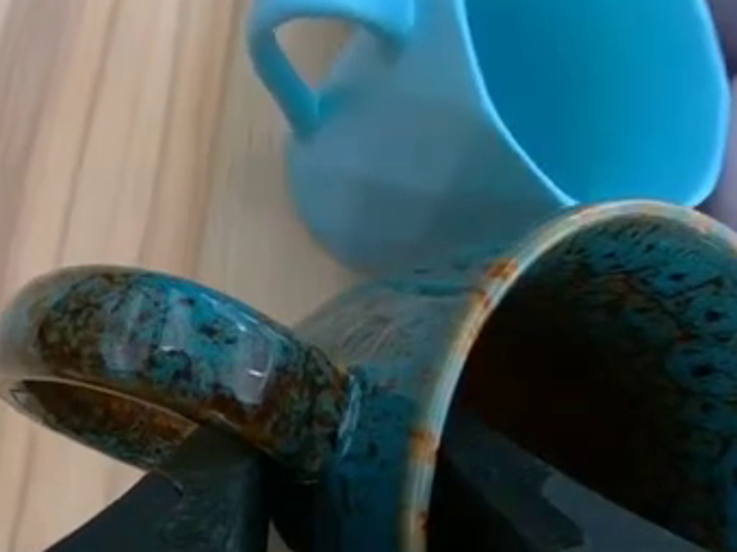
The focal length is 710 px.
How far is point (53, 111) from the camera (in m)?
0.35
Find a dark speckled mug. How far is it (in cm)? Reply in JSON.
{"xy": [618, 336], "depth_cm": 13.3}
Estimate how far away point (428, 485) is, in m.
0.08
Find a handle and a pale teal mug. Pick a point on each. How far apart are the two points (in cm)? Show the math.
Handle: at (137, 358), depth: about 7.8 cm
Pale teal mug: at (519, 100), depth: about 20.3 cm
Offset in the image plane: about 10.7 cm
Depth offset = 20.3 - 7.8 = 12.5 cm
Straight-line distance = sqrt(offset in the image plane^2 + depth offset^2) = sqrt(10.7^2 + 12.5^2) = 16.5 cm
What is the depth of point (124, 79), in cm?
37.5
